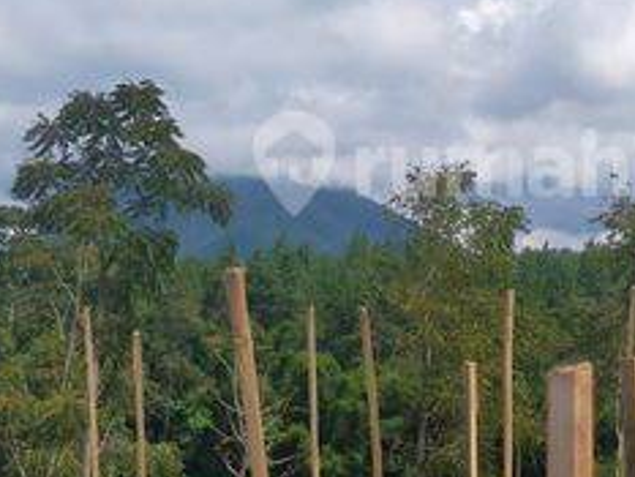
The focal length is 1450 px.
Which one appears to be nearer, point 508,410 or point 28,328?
point 508,410

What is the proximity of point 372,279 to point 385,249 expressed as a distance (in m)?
0.64

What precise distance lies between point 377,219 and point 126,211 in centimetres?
211

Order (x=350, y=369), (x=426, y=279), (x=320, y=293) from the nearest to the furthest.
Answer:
(x=426, y=279)
(x=350, y=369)
(x=320, y=293)

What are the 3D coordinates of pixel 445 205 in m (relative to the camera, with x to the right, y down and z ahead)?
(1.01, -0.26, 11.44)

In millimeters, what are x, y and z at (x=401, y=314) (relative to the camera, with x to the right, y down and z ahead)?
(743, 665, 12722)

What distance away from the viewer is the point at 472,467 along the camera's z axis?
3.03 m

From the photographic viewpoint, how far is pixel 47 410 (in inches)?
444

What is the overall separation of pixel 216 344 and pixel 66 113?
14.9 ft

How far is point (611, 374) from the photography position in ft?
38.9

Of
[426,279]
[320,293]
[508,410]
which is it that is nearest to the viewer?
[508,410]

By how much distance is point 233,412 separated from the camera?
14.4 m

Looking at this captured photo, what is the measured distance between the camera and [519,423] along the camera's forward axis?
11.8 meters

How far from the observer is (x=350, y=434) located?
952 inches

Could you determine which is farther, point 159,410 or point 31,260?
point 159,410

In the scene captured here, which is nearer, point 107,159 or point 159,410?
point 107,159

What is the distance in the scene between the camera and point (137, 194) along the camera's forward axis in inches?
494

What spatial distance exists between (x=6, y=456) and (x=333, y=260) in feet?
97.3

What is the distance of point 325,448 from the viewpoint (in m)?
23.9

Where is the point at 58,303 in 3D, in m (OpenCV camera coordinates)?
(-2.13, 0.54, 12.56)

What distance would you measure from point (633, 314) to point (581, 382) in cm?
142

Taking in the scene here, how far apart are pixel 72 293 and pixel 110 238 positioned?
571 mm

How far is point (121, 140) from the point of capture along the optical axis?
12.4 meters
